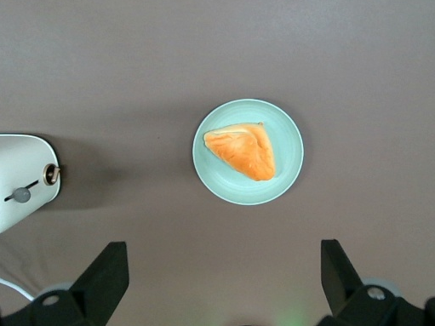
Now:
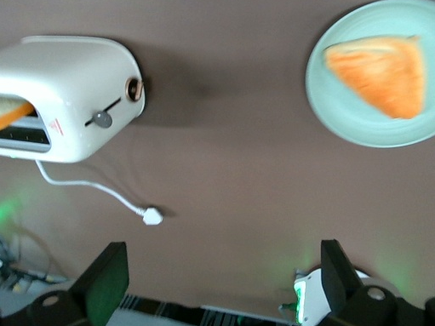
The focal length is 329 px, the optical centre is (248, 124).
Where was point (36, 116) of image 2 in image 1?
out of view
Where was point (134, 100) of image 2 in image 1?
[51, 183]
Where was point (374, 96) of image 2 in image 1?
[239, 164]
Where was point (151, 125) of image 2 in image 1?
[63, 209]
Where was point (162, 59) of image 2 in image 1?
[77, 149]
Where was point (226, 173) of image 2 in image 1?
[132, 247]
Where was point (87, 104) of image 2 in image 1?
[9, 182]
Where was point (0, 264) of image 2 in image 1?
out of view
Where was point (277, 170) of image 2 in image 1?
[178, 238]
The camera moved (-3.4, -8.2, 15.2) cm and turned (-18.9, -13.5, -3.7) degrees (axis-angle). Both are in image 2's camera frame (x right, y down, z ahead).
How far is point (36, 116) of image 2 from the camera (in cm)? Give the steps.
Match in image 1: out of view, so can't triangulate
Depth ~ 41.4 cm
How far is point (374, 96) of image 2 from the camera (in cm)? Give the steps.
Match in image 1: (239, 164)
Lens distortion: small
With the camera's turn undone = (239, 164) rotated by (18.9, 13.5, 3.7) degrees = (320, 55)
Parallax in x = 320 - 374 = -54 px
Pixels from centre = 320 - 248 = 72 px
Depth = (focal length * move right - pixels from centre * move ahead) / parallax = (329 * (-3.4) - 72 * 15.2) / (-54) = (-1118.6 - 1094.4) / (-54) = -2213 / (-54) = 41.0 cm
